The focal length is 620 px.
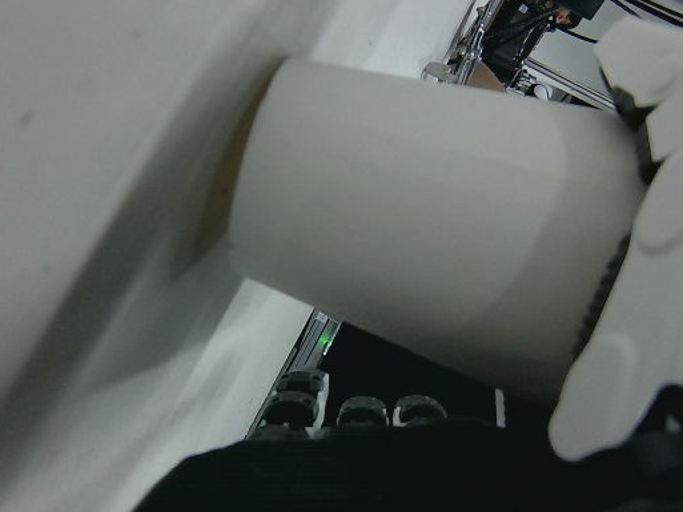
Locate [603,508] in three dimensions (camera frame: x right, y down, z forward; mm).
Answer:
(32, 31, 73)

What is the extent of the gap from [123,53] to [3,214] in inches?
0.99

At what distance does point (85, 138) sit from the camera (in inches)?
3.26

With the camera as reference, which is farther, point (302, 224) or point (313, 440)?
point (302, 224)

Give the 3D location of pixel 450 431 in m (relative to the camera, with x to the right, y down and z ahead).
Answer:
(0.017, 0.027, 0.094)

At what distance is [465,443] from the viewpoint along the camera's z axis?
91mm

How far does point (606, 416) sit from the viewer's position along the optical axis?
0.08 meters

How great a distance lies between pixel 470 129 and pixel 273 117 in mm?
41

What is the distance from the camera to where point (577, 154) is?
10.8 cm

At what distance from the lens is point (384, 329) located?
0.13 metres

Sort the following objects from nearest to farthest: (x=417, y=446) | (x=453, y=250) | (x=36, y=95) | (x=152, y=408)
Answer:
(x=36, y=95)
(x=417, y=446)
(x=453, y=250)
(x=152, y=408)

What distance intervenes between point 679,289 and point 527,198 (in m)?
0.04

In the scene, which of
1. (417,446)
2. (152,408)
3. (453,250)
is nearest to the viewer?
(417,446)

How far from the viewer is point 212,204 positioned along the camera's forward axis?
143 millimetres

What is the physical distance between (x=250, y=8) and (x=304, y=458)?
0.251 feet

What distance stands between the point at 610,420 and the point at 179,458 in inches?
8.86

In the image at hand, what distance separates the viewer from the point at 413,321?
0.407ft

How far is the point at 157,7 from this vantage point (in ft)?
0.27

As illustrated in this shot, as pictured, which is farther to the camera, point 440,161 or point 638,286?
point 440,161

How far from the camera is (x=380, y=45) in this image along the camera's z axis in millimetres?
232

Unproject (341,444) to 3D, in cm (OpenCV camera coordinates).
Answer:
(0.0, 2.8, 9.2)

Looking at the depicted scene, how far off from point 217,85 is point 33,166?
0.04 m

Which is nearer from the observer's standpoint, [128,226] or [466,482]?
[466,482]
